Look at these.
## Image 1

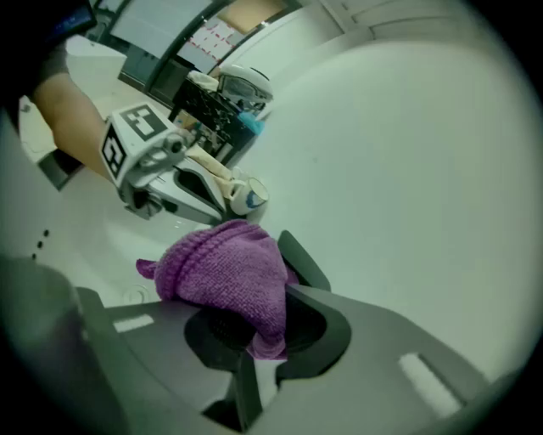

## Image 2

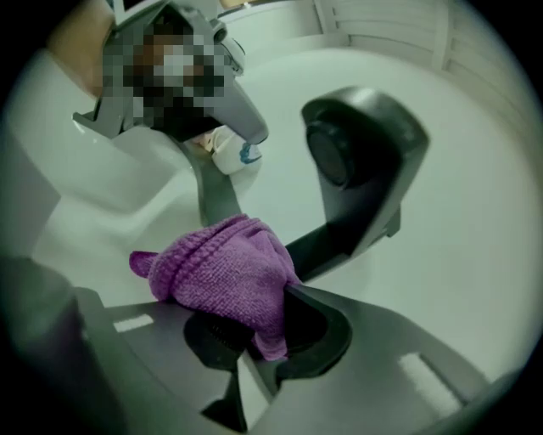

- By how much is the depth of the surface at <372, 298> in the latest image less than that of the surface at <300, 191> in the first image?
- 6.2 inches.
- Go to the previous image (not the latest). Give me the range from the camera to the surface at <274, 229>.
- 11.3 inches.
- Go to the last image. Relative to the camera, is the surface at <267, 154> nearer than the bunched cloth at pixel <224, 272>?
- No.
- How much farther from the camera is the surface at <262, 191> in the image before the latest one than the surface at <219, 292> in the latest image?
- 11.0 inches.
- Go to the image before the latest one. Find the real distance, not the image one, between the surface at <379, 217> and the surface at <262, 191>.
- 10.7 inches.
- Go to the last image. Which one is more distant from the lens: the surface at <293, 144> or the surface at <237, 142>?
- The surface at <293, 144>.
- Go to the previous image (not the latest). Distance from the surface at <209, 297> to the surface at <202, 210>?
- 4.6 inches.
